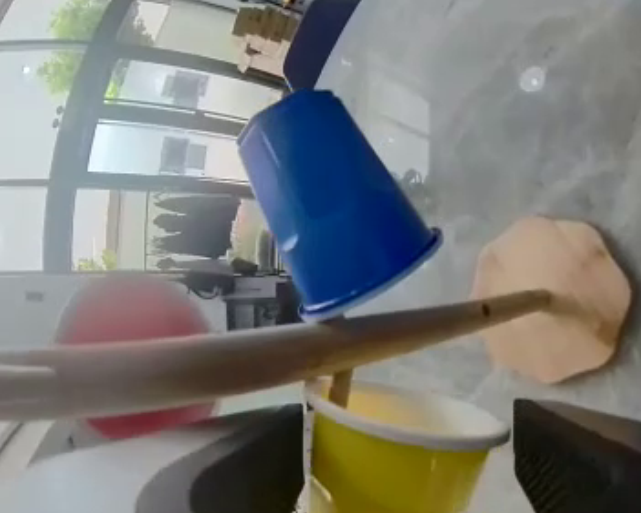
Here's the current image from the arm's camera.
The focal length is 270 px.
Q1. What distance is pixel (227,322) from the camera at (m)? Leave out the unit.
A1. 3.03

Q2. Estimate the camera's range to pixel (444,95). [m] Leave out the unit.
A2. 0.32

Q3. Of pixel (209,207) and pixel (490,79), which is a longer way from the camera?
A3. pixel (209,207)

